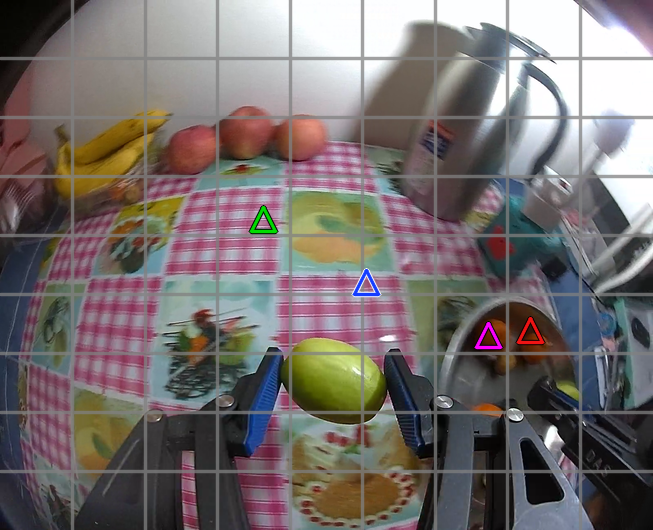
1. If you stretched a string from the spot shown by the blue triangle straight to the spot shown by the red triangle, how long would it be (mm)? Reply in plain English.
Roughly 218 mm.
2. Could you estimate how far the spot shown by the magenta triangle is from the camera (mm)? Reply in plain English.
The depth is 209 mm.
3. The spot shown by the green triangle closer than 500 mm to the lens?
Yes.
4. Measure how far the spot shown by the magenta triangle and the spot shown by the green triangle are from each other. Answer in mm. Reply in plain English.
The distance is about 265 mm.
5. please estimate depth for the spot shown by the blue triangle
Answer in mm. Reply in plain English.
246 mm from the camera.
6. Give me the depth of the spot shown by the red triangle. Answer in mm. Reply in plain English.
It's 234 mm away.
